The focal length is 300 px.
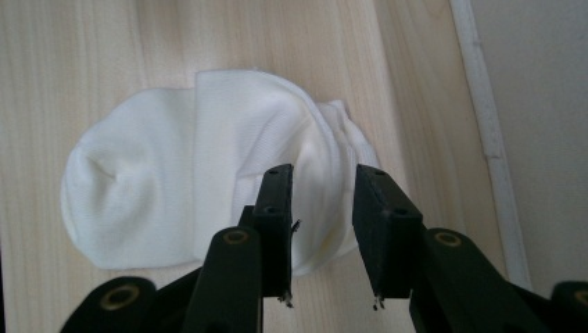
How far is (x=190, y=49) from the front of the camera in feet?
0.51

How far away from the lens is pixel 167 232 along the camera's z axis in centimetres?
14.9

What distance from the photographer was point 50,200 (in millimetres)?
154

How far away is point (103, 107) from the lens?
6.16 inches

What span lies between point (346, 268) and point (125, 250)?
0.359 ft

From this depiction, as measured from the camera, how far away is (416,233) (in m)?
0.07

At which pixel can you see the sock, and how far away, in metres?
(174, 181), 0.151 metres

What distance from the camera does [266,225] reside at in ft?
0.24

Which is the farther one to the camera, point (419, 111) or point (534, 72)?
point (419, 111)

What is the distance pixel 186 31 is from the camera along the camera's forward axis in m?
0.16

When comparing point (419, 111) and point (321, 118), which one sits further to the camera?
point (419, 111)

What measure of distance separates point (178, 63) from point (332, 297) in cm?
14.1

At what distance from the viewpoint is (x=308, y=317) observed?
0.469ft

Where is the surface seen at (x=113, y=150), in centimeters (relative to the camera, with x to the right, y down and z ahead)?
(-9.2, -0.9, 15.4)

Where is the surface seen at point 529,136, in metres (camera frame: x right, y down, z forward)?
(0.095, -0.012, 0.120)

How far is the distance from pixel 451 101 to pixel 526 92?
0.108ft
